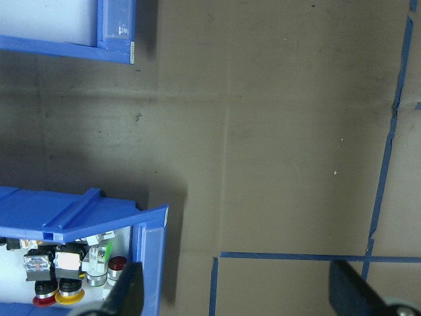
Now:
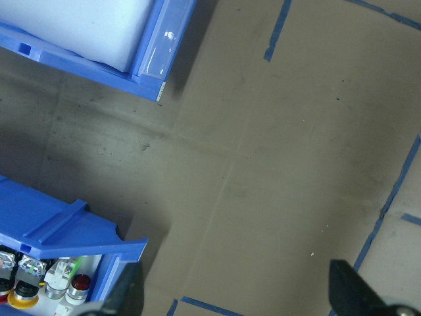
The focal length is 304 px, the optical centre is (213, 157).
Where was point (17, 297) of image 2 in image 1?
[63, 294]
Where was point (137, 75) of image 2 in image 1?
[102, 40]
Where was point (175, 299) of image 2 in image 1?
[214, 257]
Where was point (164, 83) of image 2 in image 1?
[132, 43]
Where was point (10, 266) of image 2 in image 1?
[47, 268]
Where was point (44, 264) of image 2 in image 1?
[77, 256]
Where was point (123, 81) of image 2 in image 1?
[90, 49]
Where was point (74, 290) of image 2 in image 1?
[114, 272]
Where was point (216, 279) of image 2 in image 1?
[248, 226]
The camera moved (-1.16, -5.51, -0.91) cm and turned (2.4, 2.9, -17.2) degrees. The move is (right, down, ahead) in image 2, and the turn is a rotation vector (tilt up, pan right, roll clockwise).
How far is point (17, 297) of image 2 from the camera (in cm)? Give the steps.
Same point in image 1: (63, 294)
Lens distortion: small
Corrected for the turn = (63, 294) rotated by (-2.4, -2.9, 17.2) degrees = (3, 258)
Parallax in y = 258 − 297 = -39 px
Pixels from centre = 258 − 157 = 101 px
Depth = (focal length × move down − pixels from centre × move ahead) ÷ parallax = (304 × (-5.51) − 101 × (-0.91)) ÷ (-39) = (-1675.04 − (-91.91)) ÷ (-39) = -1583.13 ÷ (-39) = 40.6 cm
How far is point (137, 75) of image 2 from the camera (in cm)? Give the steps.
Same point in image 1: (102, 40)
Lens distortion: small
Corrected for the turn = (102, 40) rotated by (-2.4, -2.9, 17.2) degrees = (125, 23)
Parallax in y = 23 − 75 = -52 px
Pixels from centre = 23 − 157 = -134 px
Depth = (focal length × move down − pixels from centre × move ahead) ÷ parallax = (304 × (-5.51) − (-134) × (-0.91)) ÷ (-52) = (-1675.04 − 121.94) ÷ (-52) = -1796.98 ÷ (-52) = 34.6 cm
